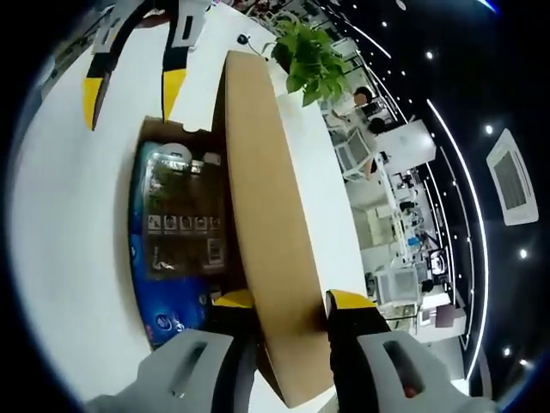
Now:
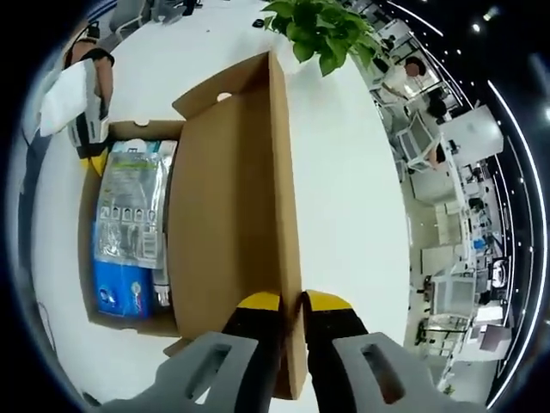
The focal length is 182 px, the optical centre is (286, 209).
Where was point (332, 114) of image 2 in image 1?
[301, 137]
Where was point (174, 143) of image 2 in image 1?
[219, 155]
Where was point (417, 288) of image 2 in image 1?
hidden
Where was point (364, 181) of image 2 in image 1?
[326, 194]
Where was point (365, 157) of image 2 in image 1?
[325, 174]
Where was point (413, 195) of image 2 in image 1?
hidden
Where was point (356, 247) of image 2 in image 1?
[327, 243]
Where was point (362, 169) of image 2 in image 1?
[323, 183]
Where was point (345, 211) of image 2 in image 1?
[318, 216]
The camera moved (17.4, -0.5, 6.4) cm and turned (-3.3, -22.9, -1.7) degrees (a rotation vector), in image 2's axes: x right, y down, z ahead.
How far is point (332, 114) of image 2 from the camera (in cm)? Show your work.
Same point in image 1: (301, 137)
Lens distortion: too large to triangulate
Depth ~ 50.6 cm
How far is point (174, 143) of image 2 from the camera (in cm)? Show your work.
Same point in image 1: (219, 155)
Lens distortion: too large to triangulate
Depth ~ 22.2 cm
